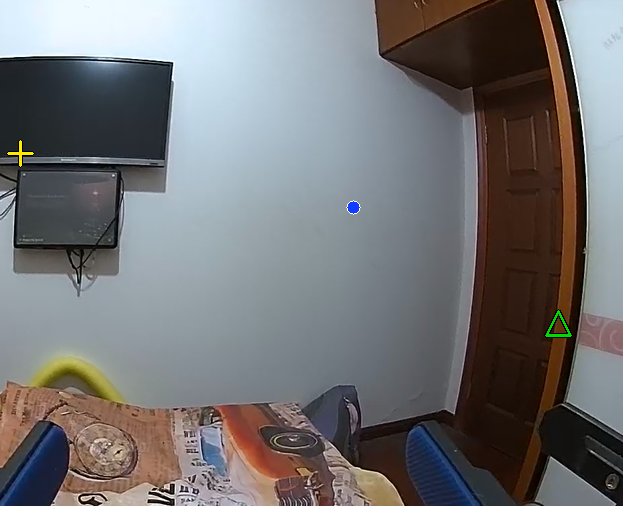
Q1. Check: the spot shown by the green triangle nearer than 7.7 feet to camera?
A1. yes

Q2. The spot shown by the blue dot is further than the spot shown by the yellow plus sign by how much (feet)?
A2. 2.5

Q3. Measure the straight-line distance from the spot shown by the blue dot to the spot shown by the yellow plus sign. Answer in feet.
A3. 4.7

